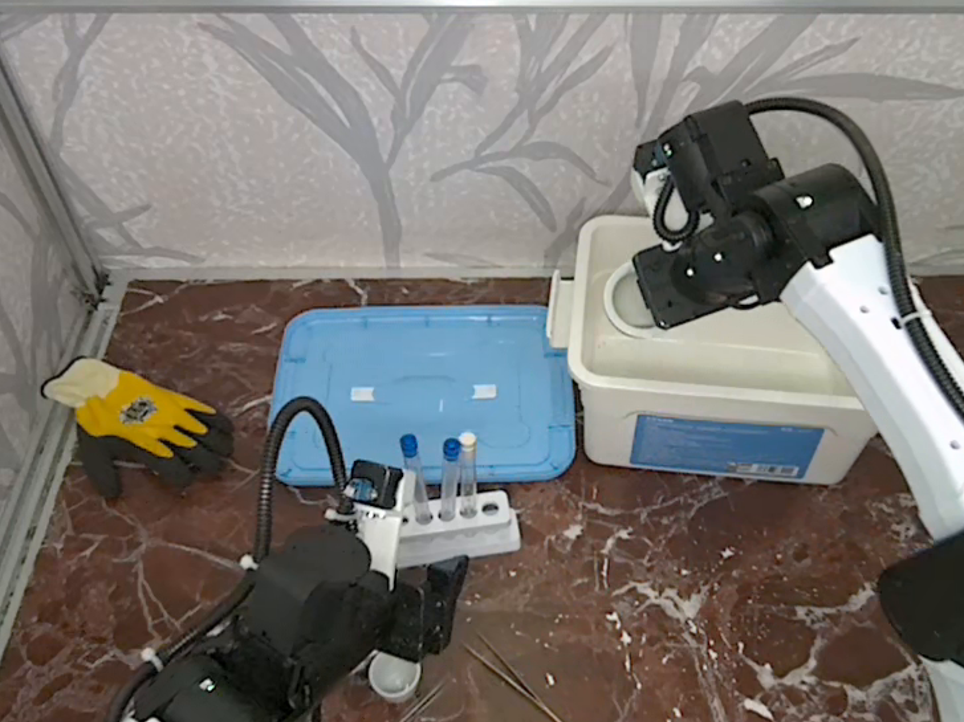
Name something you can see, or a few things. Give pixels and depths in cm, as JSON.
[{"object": "thin metal tweezers", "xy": [508, 673], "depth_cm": 90.3}, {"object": "yellow black work glove", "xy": [126, 425], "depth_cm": 106.7}, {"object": "white test tube rack", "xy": [462, 525], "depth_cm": 97.2}]
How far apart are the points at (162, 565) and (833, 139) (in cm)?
88.5
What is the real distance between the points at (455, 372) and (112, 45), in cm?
51.2
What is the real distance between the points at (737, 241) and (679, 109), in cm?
53.3
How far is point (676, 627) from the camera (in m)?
0.94
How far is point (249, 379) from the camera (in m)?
1.14
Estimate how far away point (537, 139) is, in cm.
114.9
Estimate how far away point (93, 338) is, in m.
1.22
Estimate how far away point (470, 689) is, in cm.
90.6
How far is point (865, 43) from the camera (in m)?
1.05
